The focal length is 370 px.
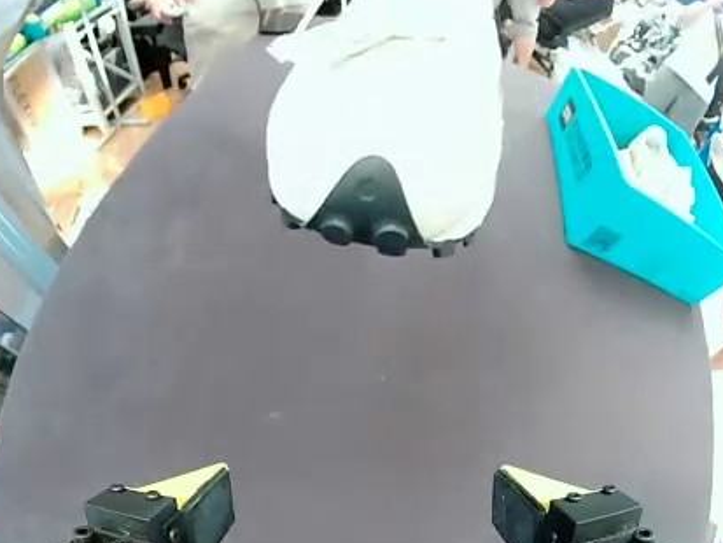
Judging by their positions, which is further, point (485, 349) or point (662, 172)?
point (662, 172)

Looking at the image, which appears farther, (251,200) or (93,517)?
(251,200)

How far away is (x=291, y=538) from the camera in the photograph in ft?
0.82

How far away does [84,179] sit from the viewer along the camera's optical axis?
1.44 meters

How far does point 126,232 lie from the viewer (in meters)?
0.40

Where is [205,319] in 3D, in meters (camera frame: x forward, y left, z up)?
(0.349, 0.158, -0.044)

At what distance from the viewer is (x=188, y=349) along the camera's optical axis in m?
0.33

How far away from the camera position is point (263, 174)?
46.0 centimetres

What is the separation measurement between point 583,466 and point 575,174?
404mm

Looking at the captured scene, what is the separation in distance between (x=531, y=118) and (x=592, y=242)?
1.067 ft

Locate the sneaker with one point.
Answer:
[391, 102]

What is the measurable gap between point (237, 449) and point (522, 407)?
0.28 m

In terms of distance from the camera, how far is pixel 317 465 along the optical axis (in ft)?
0.95

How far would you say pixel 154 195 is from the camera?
1.414 feet

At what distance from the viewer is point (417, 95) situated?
4.84 inches

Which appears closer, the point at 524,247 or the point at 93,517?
the point at 93,517

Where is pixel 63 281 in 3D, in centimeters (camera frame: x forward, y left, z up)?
(35.4, 37.3, 0.8)

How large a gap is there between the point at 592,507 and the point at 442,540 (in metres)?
0.27
